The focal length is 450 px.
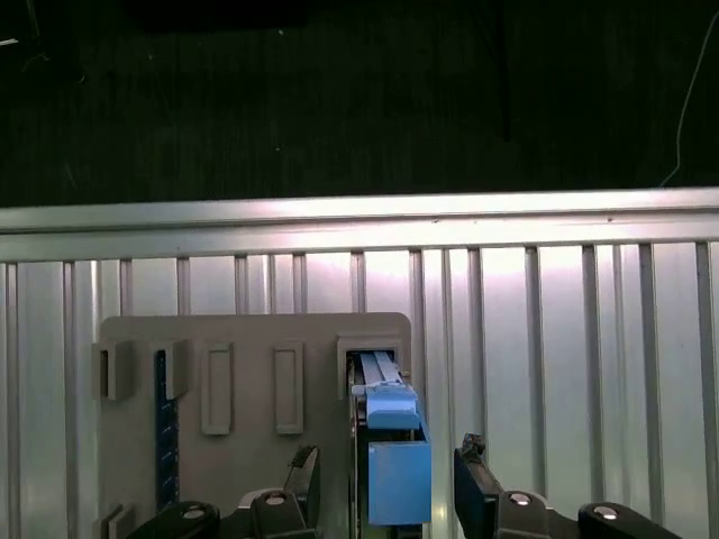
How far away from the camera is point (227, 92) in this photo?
1.134m

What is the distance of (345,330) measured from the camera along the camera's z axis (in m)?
0.293

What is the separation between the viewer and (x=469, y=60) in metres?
1.138

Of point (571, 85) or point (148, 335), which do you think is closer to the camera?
point (148, 335)

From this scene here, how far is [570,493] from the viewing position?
0.297 metres

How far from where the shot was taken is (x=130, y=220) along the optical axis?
11.86 inches

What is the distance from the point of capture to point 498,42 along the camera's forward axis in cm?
113.6

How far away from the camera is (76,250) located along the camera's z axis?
0.989 feet

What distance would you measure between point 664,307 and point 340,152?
92.6 cm

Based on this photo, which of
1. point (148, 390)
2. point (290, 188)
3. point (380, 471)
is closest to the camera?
point (380, 471)

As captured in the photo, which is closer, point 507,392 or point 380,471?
point 380,471

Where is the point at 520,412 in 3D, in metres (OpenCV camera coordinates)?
(0.109, 0.094, 0.300)

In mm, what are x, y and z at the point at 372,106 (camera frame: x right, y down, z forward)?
(33, -430, 1133)

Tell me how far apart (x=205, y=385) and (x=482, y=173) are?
989mm

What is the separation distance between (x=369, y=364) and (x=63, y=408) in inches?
8.77

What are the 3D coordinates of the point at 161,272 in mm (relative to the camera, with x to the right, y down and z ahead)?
(-135, -1, 301)

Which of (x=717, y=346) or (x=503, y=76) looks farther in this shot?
(x=503, y=76)

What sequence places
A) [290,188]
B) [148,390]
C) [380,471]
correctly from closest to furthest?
[380,471] → [148,390] → [290,188]

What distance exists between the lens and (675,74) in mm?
1135

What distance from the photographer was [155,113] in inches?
44.57

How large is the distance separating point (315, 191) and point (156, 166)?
16.20 inches

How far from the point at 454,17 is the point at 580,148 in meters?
0.470

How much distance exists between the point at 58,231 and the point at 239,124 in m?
0.904
